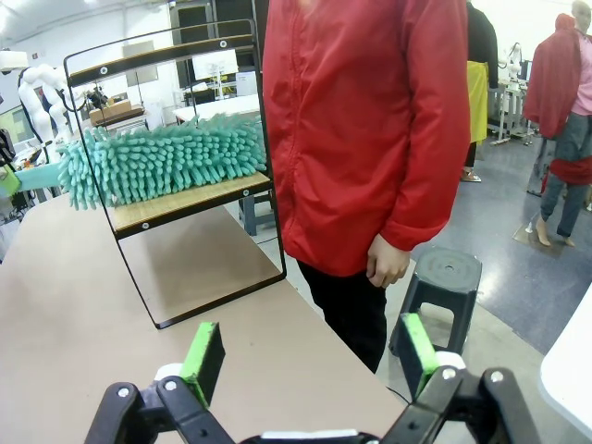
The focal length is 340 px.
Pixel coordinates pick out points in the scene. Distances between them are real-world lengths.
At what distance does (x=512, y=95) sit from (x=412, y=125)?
4684 millimetres

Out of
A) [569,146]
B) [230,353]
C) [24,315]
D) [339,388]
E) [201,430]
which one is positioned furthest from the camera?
[569,146]

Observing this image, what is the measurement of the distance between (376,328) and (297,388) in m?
0.575

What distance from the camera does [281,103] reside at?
25.34 inches

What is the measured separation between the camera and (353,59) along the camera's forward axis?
1.561ft

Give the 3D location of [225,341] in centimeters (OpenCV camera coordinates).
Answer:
(-9.2, 14.2, 40.4)

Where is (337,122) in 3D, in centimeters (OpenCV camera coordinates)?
(6.9, -18.8, 55.1)

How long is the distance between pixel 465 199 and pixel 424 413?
2733 mm

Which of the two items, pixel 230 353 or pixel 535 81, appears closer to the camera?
pixel 230 353

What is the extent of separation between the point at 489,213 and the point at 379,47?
221.7 cm

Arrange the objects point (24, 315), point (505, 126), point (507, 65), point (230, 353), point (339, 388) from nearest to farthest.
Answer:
point (339, 388), point (230, 353), point (24, 315), point (507, 65), point (505, 126)

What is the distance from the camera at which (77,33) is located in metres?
4.281

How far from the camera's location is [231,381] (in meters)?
0.351

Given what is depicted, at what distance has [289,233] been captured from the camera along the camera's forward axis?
29.57 inches

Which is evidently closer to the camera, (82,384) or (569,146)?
(82,384)

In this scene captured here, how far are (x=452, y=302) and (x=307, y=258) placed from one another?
71.0 centimetres

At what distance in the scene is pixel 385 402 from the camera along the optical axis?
312mm

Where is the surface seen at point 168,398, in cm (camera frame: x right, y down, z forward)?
(-4.0, 5.2, 8.8)

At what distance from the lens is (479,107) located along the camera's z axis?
2.488 metres

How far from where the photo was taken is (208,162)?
421 millimetres

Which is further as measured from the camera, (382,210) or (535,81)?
(535,81)

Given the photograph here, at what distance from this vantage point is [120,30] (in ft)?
15.526

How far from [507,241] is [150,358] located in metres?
2.176
